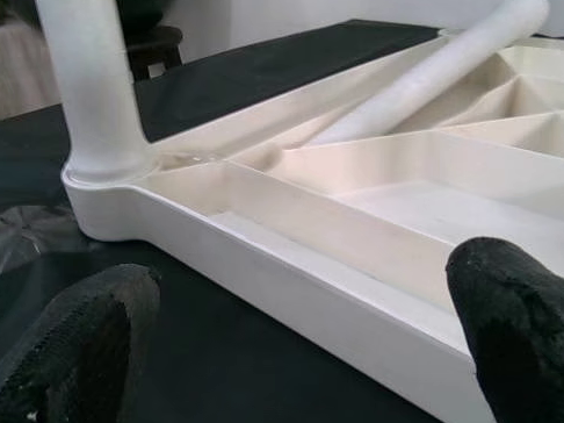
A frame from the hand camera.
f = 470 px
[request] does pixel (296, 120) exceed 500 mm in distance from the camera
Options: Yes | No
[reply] No
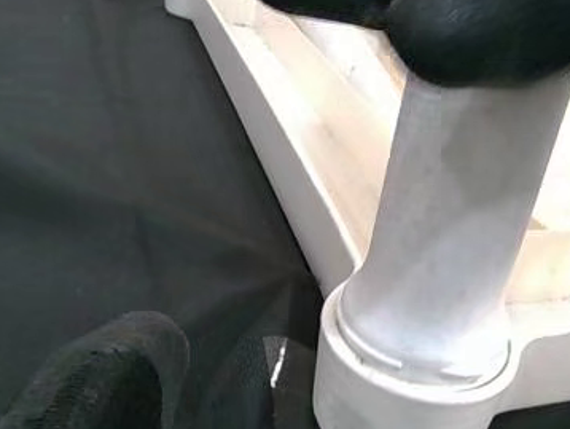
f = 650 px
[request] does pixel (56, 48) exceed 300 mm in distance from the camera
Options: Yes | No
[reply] Yes
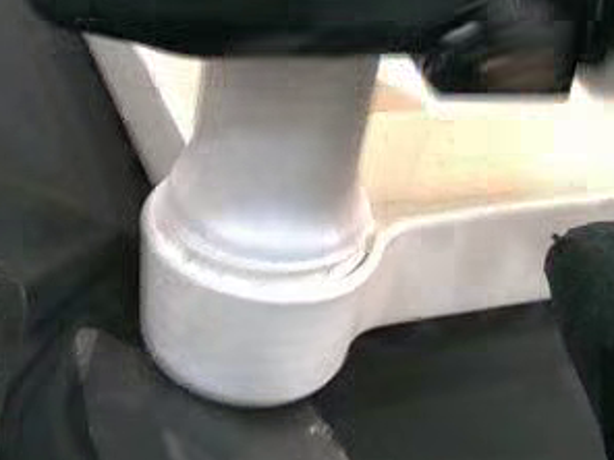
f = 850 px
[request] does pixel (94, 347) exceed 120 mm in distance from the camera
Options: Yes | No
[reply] Yes
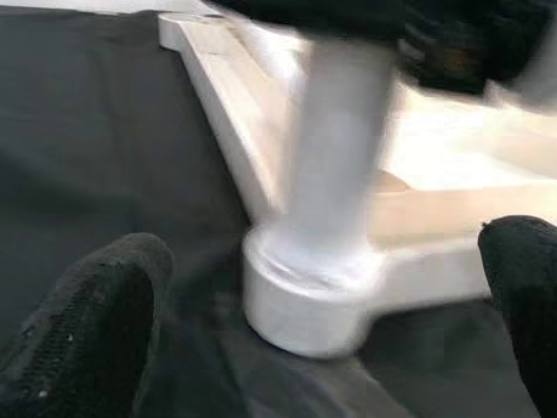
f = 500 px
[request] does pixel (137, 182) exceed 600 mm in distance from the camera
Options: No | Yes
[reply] No
